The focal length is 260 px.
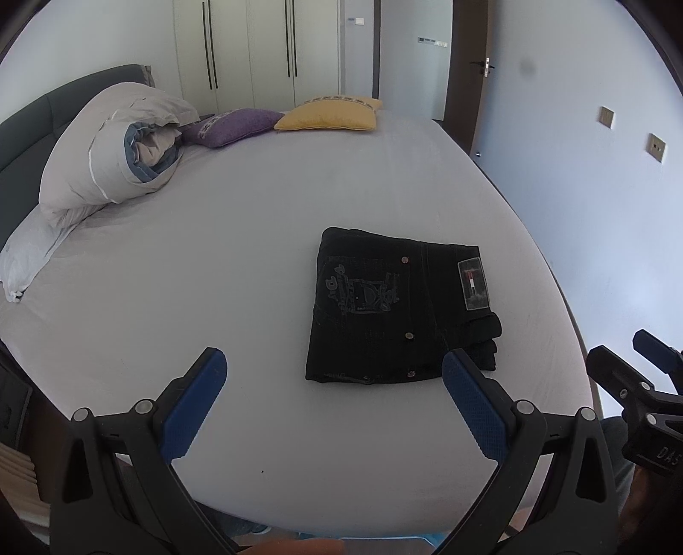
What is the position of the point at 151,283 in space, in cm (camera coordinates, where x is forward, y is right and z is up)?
(50.6, -41.3, -1.1)

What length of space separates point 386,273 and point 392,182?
418 millimetres

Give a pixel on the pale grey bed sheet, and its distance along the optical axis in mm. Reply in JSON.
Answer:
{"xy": [239, 239], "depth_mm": 592}

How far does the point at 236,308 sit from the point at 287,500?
0.33 meters

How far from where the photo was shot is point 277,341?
1.367 ft

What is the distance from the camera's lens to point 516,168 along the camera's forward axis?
5.087 feet

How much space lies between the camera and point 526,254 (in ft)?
1.72

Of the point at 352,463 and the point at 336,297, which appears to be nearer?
the point at 352,463

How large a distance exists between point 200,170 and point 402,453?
1033 mm

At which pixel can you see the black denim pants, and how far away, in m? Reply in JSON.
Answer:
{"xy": [397, 308], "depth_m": 0.402}

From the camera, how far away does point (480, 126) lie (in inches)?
76.45

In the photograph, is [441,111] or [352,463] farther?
[441,111]

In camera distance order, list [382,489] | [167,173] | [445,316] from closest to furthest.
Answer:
1. [382,489]
2. [445,316]
3. [167,173]

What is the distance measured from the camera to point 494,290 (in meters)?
0.47

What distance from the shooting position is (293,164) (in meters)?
0.84

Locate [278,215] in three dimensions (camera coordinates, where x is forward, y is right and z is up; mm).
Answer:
(647, -140, 156)

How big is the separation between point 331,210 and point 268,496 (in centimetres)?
60.5

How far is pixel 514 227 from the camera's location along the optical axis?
58.5 centimetres

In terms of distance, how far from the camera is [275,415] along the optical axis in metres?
0.33
